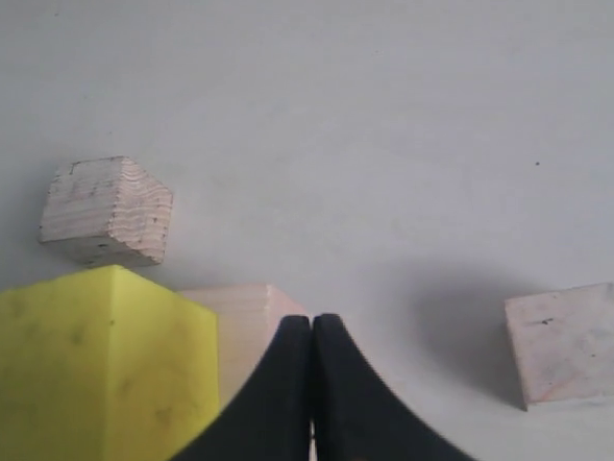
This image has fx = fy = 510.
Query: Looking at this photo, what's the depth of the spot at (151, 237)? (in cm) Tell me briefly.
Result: That's 30.7 centimetres.
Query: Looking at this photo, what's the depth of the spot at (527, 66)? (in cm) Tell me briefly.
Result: That's 28.1 centimetres.
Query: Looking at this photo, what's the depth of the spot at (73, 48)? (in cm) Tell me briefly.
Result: That's 43.9 centimetres.
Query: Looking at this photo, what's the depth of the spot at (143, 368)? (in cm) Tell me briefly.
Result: That's 14.8 centimetres.
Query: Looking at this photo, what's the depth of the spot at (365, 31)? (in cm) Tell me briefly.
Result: That's 33.1 centimetres.
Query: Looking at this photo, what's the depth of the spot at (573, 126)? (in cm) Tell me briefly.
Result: That's 25.9 centimetres.
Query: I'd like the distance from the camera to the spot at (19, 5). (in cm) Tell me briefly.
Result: Roughly 50.2 centimetres from the viewpoint.
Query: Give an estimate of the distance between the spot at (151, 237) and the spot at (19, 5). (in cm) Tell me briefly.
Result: Straight line: 35.4 centimetres.
